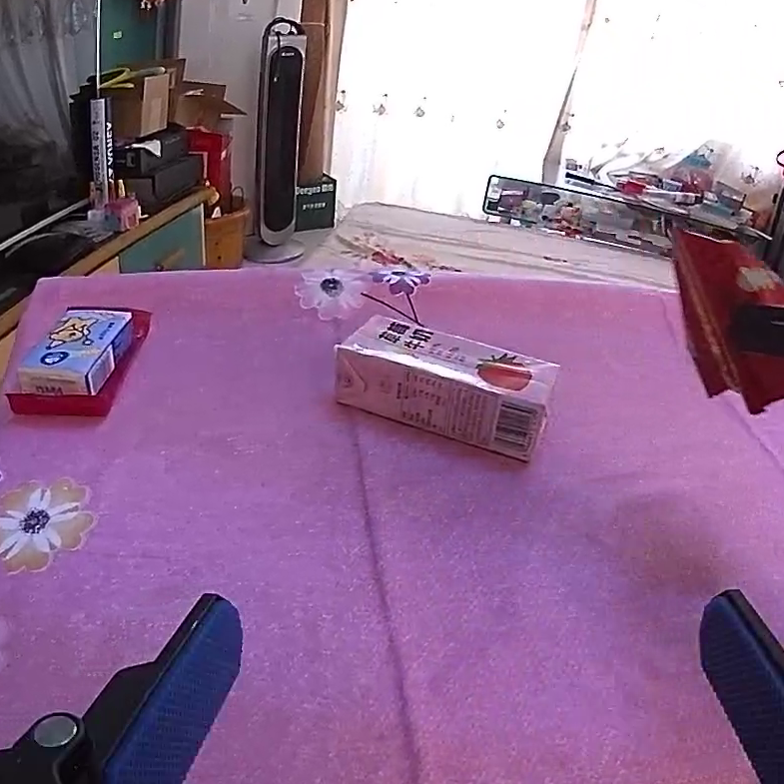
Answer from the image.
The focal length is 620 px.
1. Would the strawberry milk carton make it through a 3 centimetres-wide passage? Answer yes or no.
No
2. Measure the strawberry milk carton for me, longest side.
Roughly 12.3 centimetres
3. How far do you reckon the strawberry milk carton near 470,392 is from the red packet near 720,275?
Roughly 14.7 centimetres
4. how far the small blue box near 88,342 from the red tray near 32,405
Roughly 5.3 centimetres
